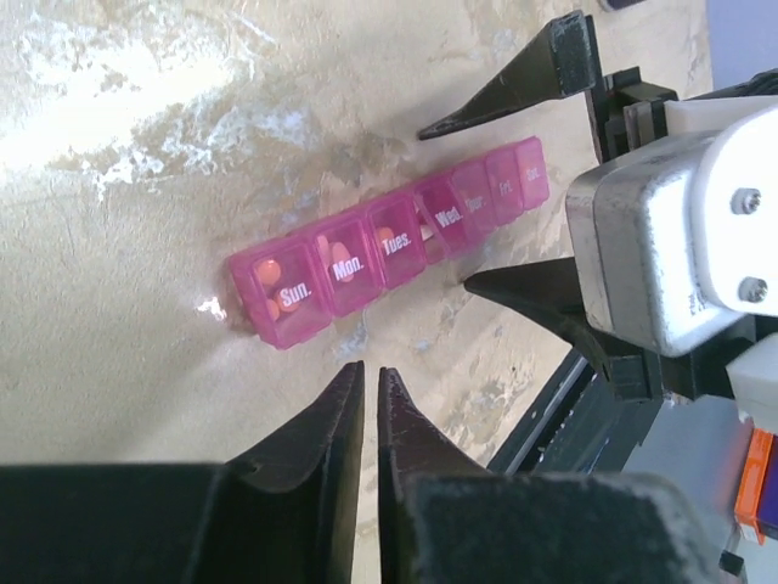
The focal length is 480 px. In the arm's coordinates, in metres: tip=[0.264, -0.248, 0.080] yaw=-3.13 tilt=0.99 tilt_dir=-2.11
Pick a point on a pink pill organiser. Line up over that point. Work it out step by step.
Pink pill organiser: pixel (306, 279)
Spot straight below the gripper: (272, 345)
Error right in the picture: about 0.003 m
Error up in the picture: about 0.028 m
Picture right, in the arm's axes = (cos(yaw), sin(yaw)) = (cos(-3.13), sin(-3.13)) = (-1.000, -0.012)
Picture up, in the arm's axes = (-sin(yaw), cos(yaw)) = (0.012, -1.000)
Move = error right * picture right + error up * picture up = 0.003 * (-1.000, -0.012) + 0.028 * (0.012, -1.000) = (-0.003, -0.028) m
Target = tip + move = (0.264, -0.248) + (-0.003, -0.028) = (0.261, -0.276) m
Distance to move = sqrt((-0.003)^2 + (-0.028)^2) = 0.028 m
Lined up already (within 0.02 m)? 0.028 >= 0.02, so no
